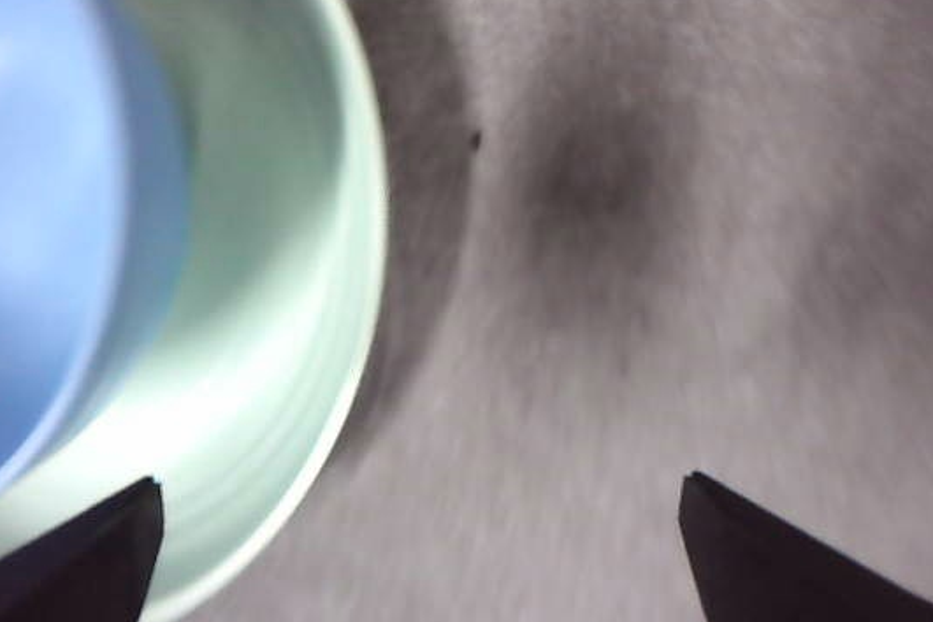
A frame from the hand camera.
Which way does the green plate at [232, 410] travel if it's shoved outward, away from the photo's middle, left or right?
left
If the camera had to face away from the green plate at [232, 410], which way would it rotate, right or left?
right
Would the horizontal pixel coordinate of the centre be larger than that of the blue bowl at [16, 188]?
yes
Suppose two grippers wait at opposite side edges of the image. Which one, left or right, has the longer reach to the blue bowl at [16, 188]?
right
